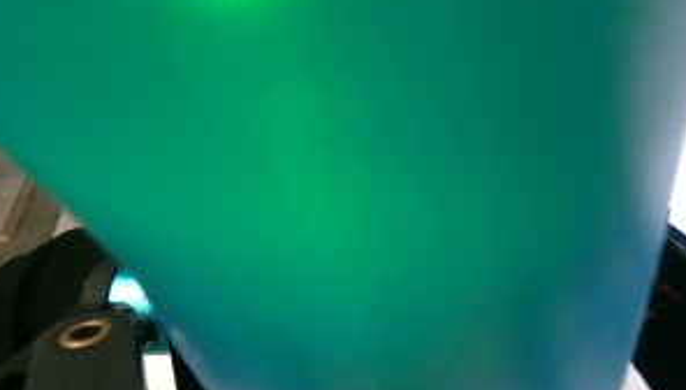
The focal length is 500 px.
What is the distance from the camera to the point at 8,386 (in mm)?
64

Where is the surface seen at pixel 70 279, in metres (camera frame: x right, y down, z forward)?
(-0.158, 0.049, 0.304)

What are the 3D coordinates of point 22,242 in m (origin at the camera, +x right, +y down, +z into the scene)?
(-0.723, 0.107, 1.185)

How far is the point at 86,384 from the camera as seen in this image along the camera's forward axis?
57mm

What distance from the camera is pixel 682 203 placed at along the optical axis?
17.8cm

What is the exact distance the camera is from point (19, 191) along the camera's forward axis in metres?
1.280

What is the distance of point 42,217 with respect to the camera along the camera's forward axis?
1233mm

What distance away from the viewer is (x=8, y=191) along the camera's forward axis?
4.217ft

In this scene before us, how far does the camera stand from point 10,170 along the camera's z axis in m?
1.347

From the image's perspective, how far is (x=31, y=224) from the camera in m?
1.225

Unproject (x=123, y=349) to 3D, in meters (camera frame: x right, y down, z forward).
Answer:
(-0.026, 0.018, 0.062)

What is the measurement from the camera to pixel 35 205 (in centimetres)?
126.6
